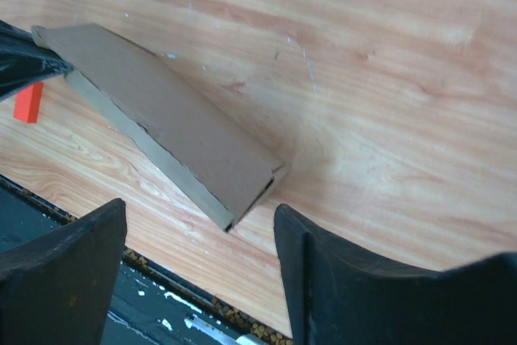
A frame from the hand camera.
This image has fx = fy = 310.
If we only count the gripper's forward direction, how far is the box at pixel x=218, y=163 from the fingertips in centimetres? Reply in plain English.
It's 4 centimeters.
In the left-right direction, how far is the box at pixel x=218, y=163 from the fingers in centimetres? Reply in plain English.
About 1 centimeter to the right.
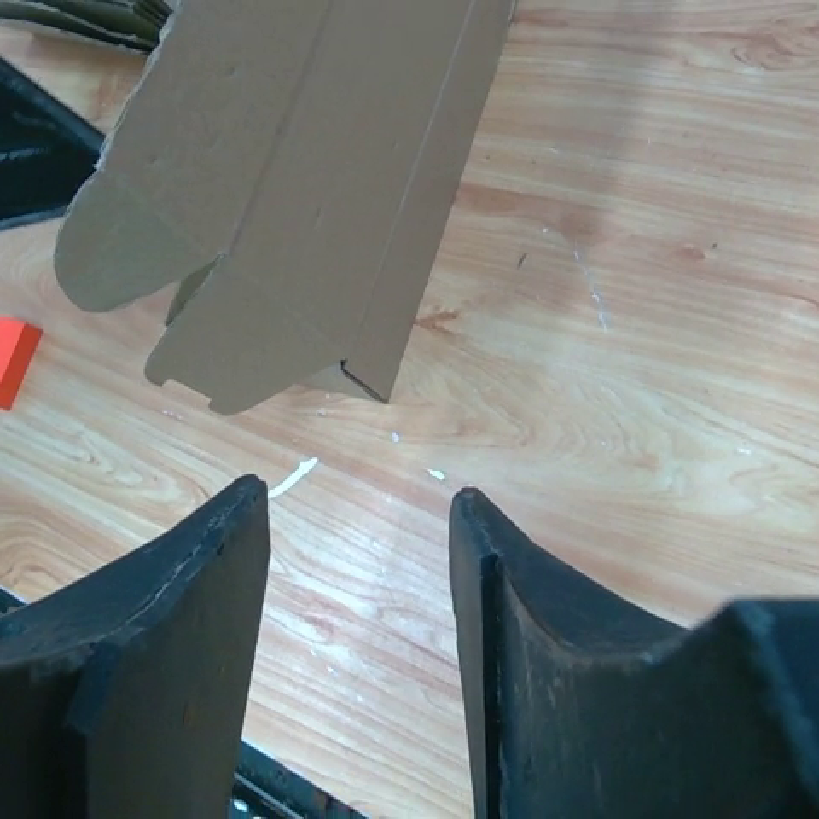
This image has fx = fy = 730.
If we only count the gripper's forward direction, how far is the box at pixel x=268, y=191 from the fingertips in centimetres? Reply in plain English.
It's 11 centimeters.
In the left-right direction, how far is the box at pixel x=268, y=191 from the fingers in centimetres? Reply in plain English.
About 3 centimeters to the left.
